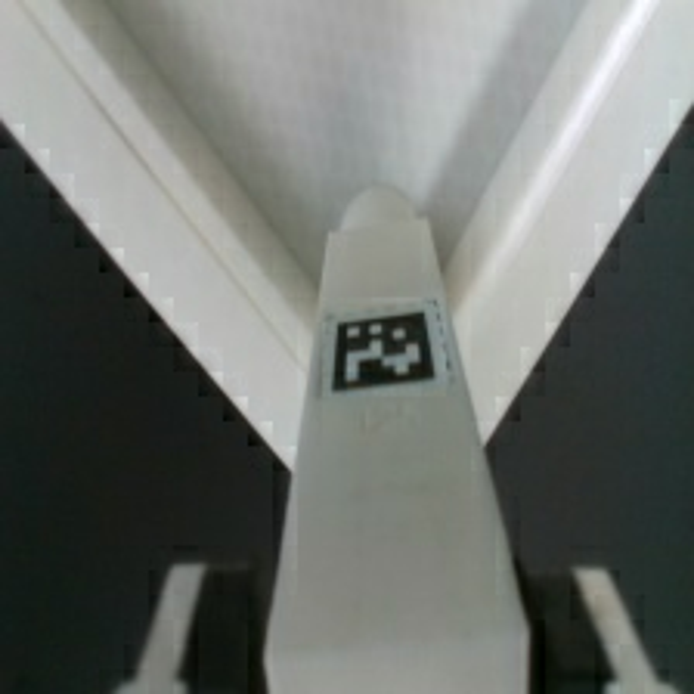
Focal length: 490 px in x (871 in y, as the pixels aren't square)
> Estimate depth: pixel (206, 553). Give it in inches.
around 8.4 in
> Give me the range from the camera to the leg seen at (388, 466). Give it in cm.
around 7.9 cm
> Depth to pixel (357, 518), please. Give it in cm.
around 7.3 cm
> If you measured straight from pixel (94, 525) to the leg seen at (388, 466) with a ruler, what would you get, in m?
around 0.180 m
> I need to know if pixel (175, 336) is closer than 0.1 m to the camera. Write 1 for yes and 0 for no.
0
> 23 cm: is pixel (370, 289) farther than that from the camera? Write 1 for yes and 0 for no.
0
